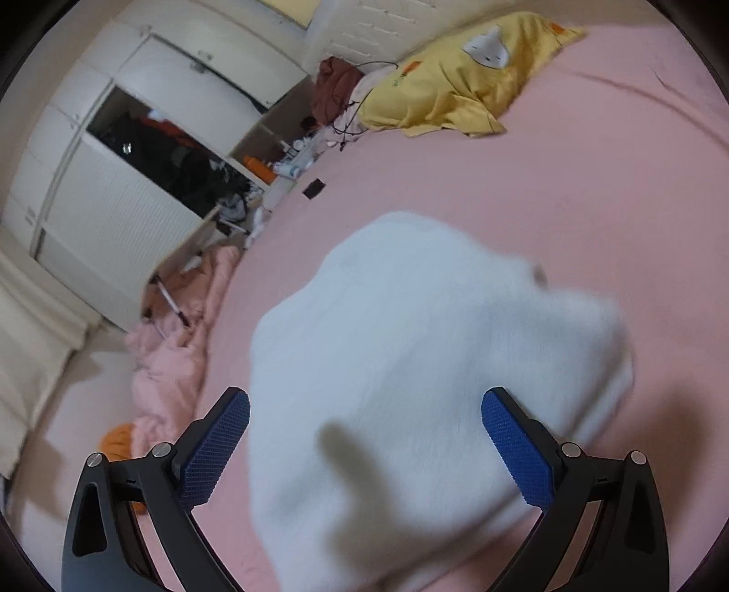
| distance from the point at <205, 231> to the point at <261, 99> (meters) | 0.731 |
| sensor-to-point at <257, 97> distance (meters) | 1.041 |
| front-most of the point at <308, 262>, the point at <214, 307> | point at <308, 262> |
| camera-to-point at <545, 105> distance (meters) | 0.228 |
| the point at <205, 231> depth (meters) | 1.137 |
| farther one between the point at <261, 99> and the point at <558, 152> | point at <261, 99> |
